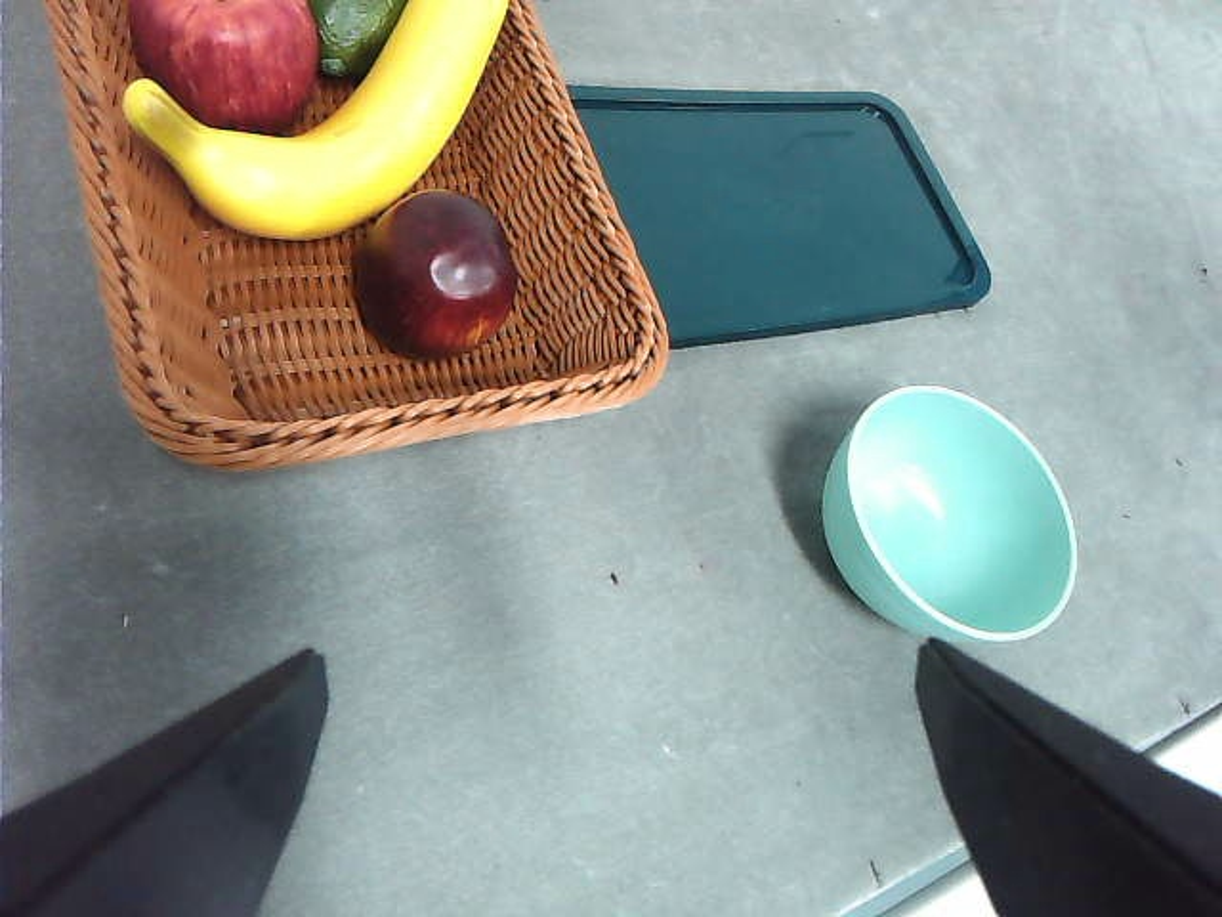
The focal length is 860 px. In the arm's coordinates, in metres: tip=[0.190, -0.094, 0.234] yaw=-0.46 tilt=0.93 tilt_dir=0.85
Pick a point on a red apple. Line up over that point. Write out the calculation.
Red apple: at (226, 54)
Going straight down, the gripper lands at: (429, 850)
Error right in the image ≈ -0.114 m
Error up in the image ≈ 0.259 m
Image right, in the arm's axes = (cos(yaw), sin(yaw)) = (cos(-0.46), sin(-0.46)) = (0.896, -0.444)
Image up, in the arm's axes = (-sin(yaw), cos(yaw)) = (0.444, 0.896)
Move = error right * image right + error up * image up = -0.114 * (0.896, -0.444) + 0.259 * (0.444, 0.896) = (0.013, 0.283) m
Target = tip + move = (0.190, -0.094) + (0.013, 0.283) = (0.203, 0.189) m
Distance to move = sqrt(0.013^2 + 0.283^2) = 0.283 m
Already lined up (within 0.02 m)? 0.283 >= 0.02, so no
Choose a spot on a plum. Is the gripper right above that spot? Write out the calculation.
Plum: at (434, 270)
Going straight down, the gripper lands at: (429, 850)
Error right in the image ≈ -0.028 m
Error up in the image ≈ 0.188 m
Image right, in the arm's axes = (cos(yaw), sin(yaw)) = (cos(-0.46), sin(-0.46)) = (0.896, -0.444)
Image up, in the arm's axes = (-sin(yaw), cos(yaw)) = (0.444, 0.896)
Move = error right * image right + error up * image up = -0.028 * (0.896, -0.444) + 0.188 * (0.444, 0.896) = (0.058, 0.181) m
Target = tip + move = (0.190, -0.094) + (0.058, 0.181) = (0.248, 0.087) m
Distance to move = sqrt(0.058^2 + 0.181^2) = 0.190 m
Lined up (within 0.02 m)? 0.190 >= 0.02, so no
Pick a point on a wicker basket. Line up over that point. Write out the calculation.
Wicker basket: at (174, 362)
Going straight down, the gripper lands at: (429, 850)
Error right in the image ≈ -0.105 m
Error up in the image ≈ 0.136 m
Image right, in the arm's axes = (cos(yaw), sin(yaw)) = (cos(-0.46), sin(-0.46)) = (0.896, -0.444)
Image up, in the arm's axes = (-sin(yaw), cos(yaw)) = (0.444, 0.896)
Move = error right * image right + error up * image up = -0.105 * (0.896, -0.444) + 0.136 * (0.444, 0.896) = (-0.034, 0.168) m
Target = tip + move = (0.190, -0.094) + (-0.034, 0.168) = (0.156, 0.074) m
Distance to move = sqrt((-0.034)^2 + 0.168^2) = 0.171 m
Already lined up (within 0.02 m)? 0.171 >= 0.02, so no
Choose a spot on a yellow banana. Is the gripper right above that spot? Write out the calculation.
Yellow banana: at (327, 146)
Going straight down, the gripper lands at: (429, 850)
Error right in the image ≈ -0.076 m
Error up in the image ≈ 0.245 m
Image right, in the arm's axes = (cos(yaw), sin(yaw)) = (cos(-0.46), sin(-0.46)) = (0.896, -0.444)
Image up, in the arm's axes = (-sin(yaw), cos(yaw)) = (0.444, 0.896)
Move = error right * image right + error up * image up = -0.076 * (0.896, -0.444) + 0.245 * (0.444, 0.896) = (0.041, 0.253) m
Target = tip + move = (0.190, -0.094) + (0.041, 0.253) = (0.231, 0.159) m
Distance to move = sqrt(0.041^2 + 0.253^2) = 0.256 m
Lined up (within 0.02 m)? 0.256 >= 0.02, so no
